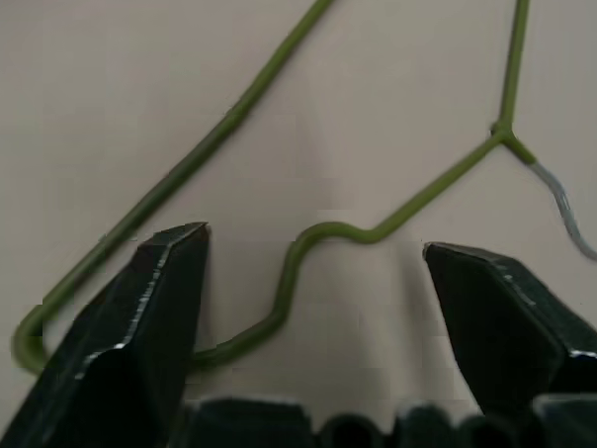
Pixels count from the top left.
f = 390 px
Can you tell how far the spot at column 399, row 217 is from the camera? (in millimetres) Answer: 133 millimetres.
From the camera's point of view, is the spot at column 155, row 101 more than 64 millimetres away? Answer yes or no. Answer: Yes.
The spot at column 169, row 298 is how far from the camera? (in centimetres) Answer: 6.8 centimetres.
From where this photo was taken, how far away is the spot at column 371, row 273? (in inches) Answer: 5.0 inches.
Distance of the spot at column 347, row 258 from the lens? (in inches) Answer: 4.9 inches.
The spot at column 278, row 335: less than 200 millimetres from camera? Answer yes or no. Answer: Yes.
